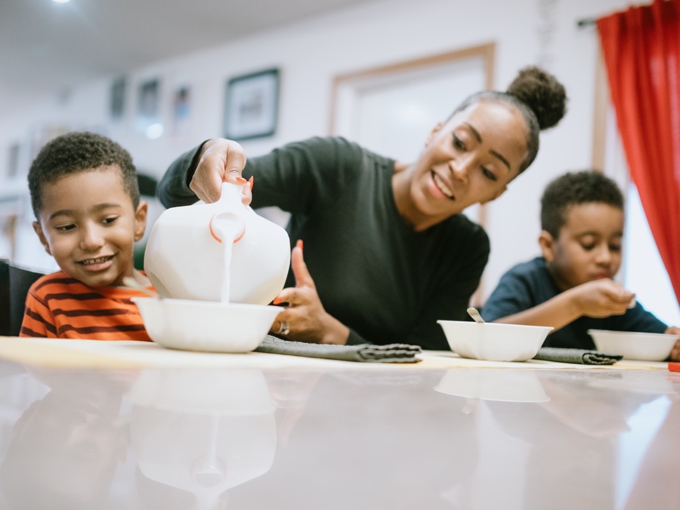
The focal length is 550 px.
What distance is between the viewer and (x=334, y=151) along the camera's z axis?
44.9 inches

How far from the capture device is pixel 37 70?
4317mm

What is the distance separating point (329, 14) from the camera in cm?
337

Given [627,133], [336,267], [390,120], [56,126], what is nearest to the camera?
[336,267]

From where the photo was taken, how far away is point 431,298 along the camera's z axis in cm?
132

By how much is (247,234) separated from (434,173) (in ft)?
2.44

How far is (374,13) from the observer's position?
3.21 meters

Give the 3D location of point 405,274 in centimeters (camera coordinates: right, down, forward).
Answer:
(15, 4, 123)

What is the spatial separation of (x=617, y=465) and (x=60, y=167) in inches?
38.8

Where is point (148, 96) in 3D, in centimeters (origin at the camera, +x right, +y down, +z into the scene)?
(-146, -121, 417)

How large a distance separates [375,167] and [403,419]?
101cm

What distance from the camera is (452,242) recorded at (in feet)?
4.32

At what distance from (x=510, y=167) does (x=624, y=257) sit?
147 cm

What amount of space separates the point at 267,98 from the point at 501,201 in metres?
1.72

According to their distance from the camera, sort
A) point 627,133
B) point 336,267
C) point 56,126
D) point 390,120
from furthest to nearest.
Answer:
point 56,126, point 390,120, point 627,133, point 336,267

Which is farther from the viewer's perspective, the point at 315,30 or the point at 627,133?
the point at 315,30

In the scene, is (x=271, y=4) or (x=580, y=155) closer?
(x=580, y=155)

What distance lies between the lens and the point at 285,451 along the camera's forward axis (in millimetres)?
202

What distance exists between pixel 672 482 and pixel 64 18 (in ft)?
14.0

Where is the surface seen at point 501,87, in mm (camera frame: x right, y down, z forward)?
(794, -823, 2697)

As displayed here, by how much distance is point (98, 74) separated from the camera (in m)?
4.39

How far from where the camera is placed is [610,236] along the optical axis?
5.28 ft

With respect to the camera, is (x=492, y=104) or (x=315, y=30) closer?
(x=492, y=104)
